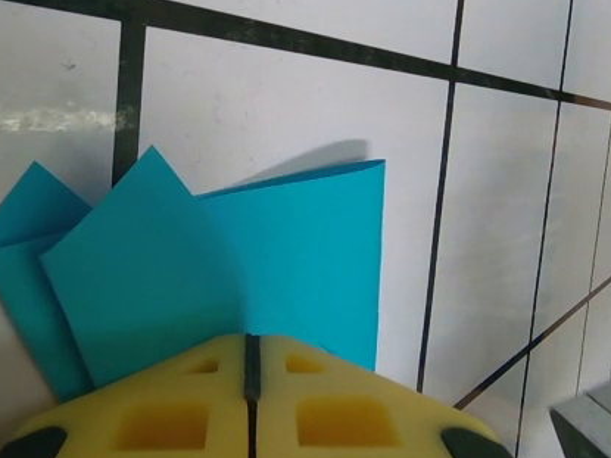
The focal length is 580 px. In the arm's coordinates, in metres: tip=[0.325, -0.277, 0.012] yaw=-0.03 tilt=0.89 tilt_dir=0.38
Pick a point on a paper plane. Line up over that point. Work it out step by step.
Paper plane: pixel (218, 265)
Where the gripper would land: (229, 352)
Gap right in the picture ≈ -0.008 m
Gap up in the picture ≈ 0.019 m
Picture right, in the arm's axes = (cos(yaw), sin(yaw)) = (cos(-0.03), sin(-0.03)) = (1.000, -0.030)
Picture up, in the arm's axes = (-sin(yaw), cos(yaw)) = (0.030, 1.000)
Move = gap right × picture right + gap up × picture up = -0.008 × (1.000, -0.030) + 0.019 × (0.030, 1.000) = (-0.007, 0.019) m
Target = tip + move = (0.325, -0.277) + (-0.007, 0.019) = (0.318, -0.258) m
Distance to move = √((-0.007)² + 0.019²) = 0.02025 m
Lined up already (within 0.02 m)? 0.02025 ≥ 0.02, so no
